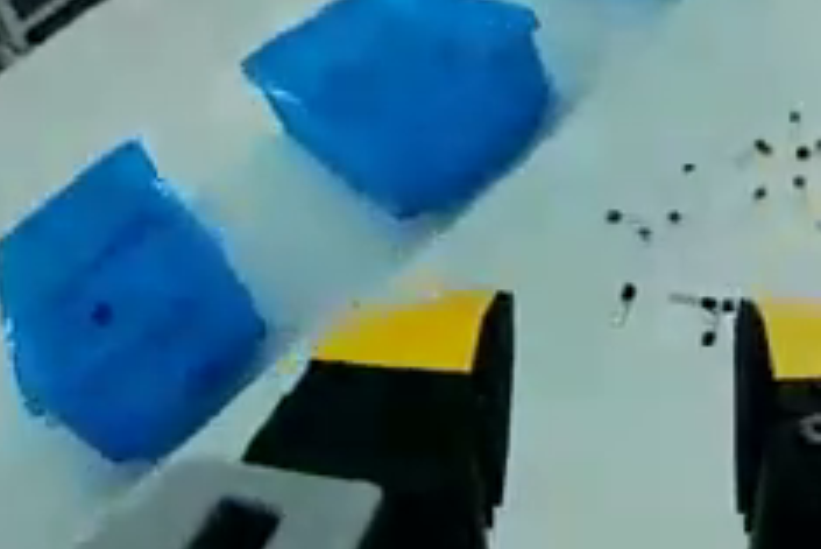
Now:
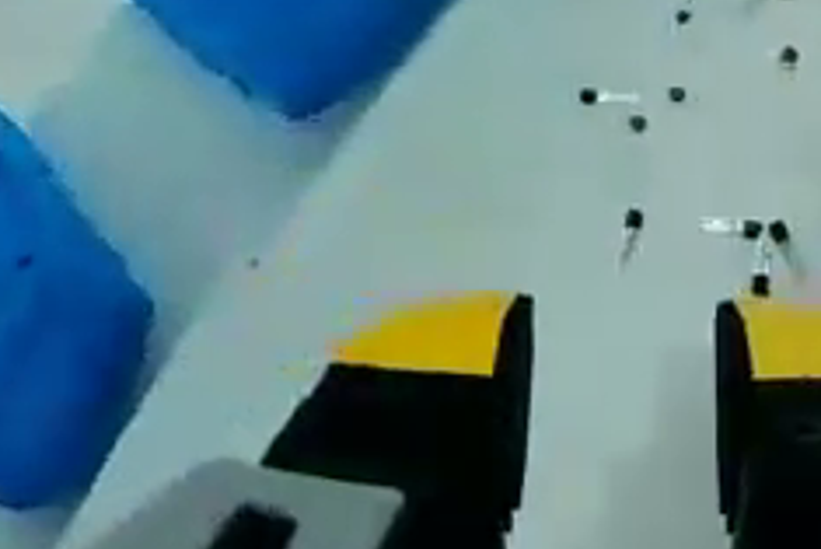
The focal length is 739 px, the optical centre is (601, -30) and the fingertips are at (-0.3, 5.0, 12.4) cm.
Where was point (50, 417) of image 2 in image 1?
[166, 395]
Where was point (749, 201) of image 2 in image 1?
[715, 287]
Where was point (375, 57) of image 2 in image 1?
[468, 182]
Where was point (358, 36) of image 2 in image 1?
[456, 166]
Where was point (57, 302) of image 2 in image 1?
[191, 315]
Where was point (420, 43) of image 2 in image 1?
[502, 177]
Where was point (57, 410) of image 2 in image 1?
[173, 391]
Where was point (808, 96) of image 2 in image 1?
[771, 221]
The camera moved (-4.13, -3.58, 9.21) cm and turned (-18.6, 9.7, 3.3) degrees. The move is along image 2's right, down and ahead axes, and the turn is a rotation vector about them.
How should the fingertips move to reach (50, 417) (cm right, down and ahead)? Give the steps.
Match in image 1: (166, 395)
Lens distortion: too large to triangulate
Estimated depth ≈ 15.8 cm
Right of the camera ≈ -18.2 cm
Down from the camera ≈ 14.8 cm
Offset = (right, down, depth) − fingertips = (-18.2, 14.8, 15.8) − (-0.3, 5.0, 12.4) = (-17.9, 9.8, 3.4) cm
Would closing now pinch that exact spot? no
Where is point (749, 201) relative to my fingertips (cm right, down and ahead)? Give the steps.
Match in image 1: (715, 287)
Lens distortion: too large to triangulate
Estimated depth ≈ 19.5 cm
Right of the camera ≈ 4.1 cm
Down from the camera ≈ 6.4 cm
Offset = (right, down, depth) − fingertips = (4.1, 6.4, 19.5) − (-0.3, 5.0, 12.4) = (4.4, 1.4, 7.1) cm
Would closing now pinch that exact spot? no
